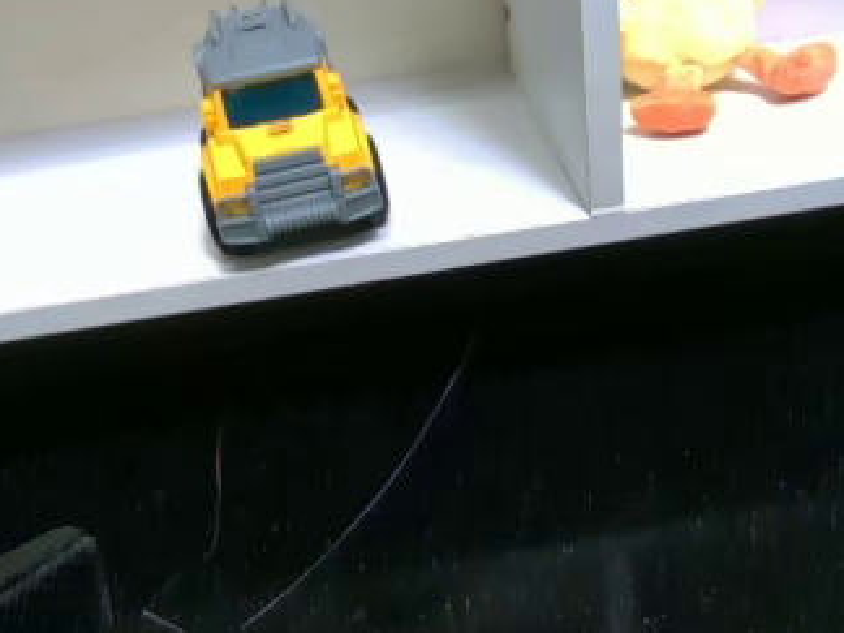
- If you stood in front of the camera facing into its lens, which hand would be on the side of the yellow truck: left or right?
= right
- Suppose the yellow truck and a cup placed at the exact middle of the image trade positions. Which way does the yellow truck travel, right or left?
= right
